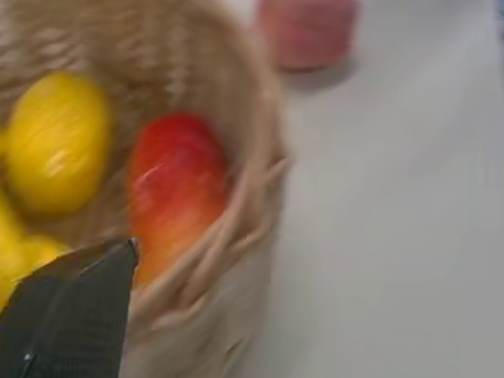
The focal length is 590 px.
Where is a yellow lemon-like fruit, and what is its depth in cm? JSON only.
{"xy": [60, 122], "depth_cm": 25.9}
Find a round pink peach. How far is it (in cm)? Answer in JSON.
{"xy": [308, 9], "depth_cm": 33.5}
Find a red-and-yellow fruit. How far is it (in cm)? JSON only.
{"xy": [176, 165], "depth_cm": 25.4}
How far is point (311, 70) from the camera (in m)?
0.360
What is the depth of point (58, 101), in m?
0.265
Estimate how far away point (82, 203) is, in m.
0.267
